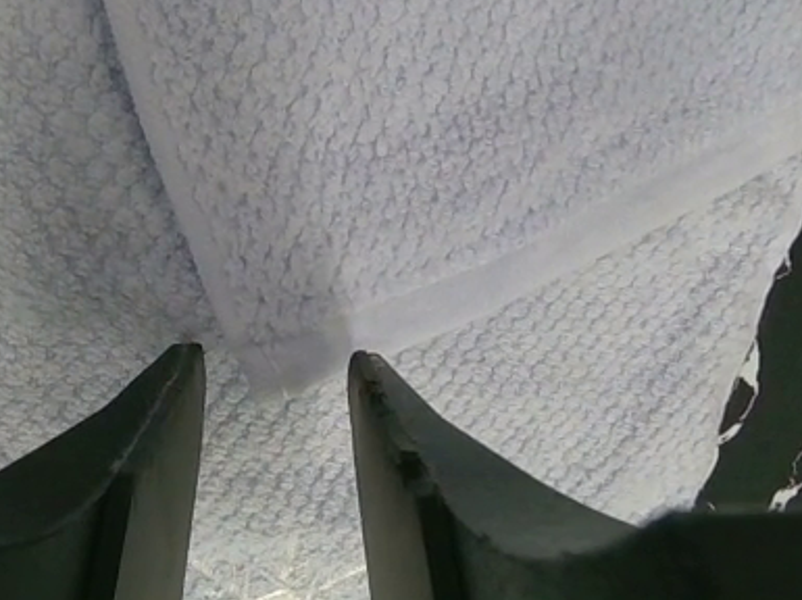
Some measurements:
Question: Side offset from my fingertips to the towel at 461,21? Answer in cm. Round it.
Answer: Right: 3 cm

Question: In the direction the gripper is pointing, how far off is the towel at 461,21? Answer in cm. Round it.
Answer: 5 cm

